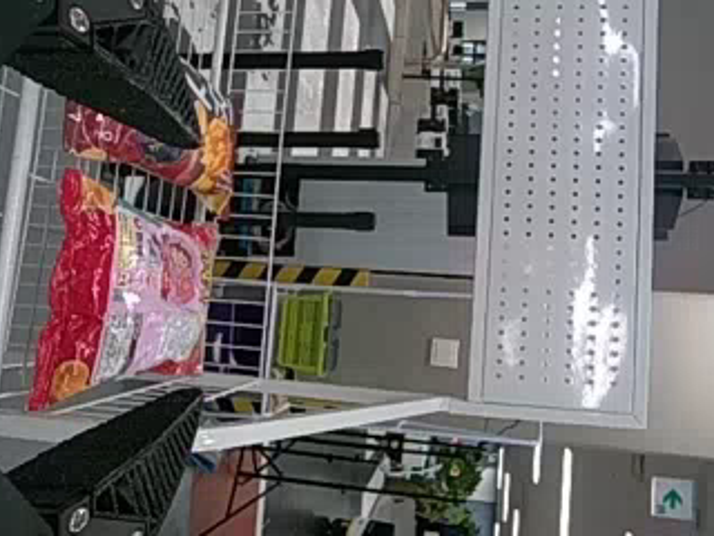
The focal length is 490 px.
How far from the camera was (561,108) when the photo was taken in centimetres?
54.3

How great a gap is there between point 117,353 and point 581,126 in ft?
1.720

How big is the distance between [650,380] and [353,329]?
4.300 feet

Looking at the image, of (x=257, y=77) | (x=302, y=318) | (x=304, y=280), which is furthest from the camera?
(x=257, y=77)

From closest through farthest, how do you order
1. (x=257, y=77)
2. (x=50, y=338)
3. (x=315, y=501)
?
(x=50, y=338) → (x=257, y=77) → (x=315, y=501)

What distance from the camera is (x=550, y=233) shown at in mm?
535

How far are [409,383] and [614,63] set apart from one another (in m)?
1.826

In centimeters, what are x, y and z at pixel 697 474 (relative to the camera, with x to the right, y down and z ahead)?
(195.3, 118.7, 262.0)

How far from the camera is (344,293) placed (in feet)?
7.519

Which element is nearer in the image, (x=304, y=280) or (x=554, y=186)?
(x=554, y=186)

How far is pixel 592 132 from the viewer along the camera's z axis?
535mm

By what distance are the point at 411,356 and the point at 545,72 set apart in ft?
5.813

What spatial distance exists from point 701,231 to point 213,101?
2945 millimetres

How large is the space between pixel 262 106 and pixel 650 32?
260.6cm

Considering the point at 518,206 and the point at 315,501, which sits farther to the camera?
the point at 315,501

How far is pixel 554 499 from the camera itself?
114.02 inches

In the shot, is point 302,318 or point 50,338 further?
point 302,318

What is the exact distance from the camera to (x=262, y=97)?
288.2 cm

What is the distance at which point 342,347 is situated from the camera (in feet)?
7.479

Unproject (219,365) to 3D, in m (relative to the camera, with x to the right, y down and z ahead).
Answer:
(-0.518, 0.370, 1.892)

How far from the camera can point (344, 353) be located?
7.470ft

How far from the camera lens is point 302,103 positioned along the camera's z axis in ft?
11.677

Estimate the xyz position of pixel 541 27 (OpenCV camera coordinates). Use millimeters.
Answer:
(217, -283, 551)
